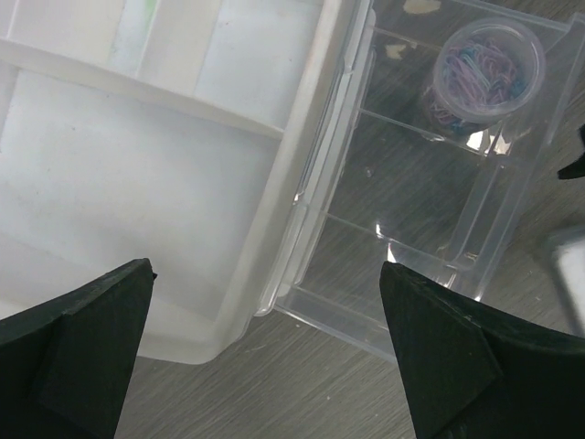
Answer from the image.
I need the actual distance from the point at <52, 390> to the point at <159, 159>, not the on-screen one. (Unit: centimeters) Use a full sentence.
A straight line from the point at <52, 390> to the point at <159, 159> would be 12.3 cm long.
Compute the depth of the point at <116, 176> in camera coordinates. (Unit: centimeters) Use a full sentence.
The distance from the camera to the point at <116, 176> is 18.7 cm.
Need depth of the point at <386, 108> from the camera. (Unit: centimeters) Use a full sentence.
The point at <386, 108> is at a depth of 36.9 cm.
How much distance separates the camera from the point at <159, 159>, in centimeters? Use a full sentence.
Along the camera's viewing axis, the point at <159, 159> is 18.4 cm out.
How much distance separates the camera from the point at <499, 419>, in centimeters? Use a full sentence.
The camera sees the point at <499, 419> at a depth of 7.5 cm.
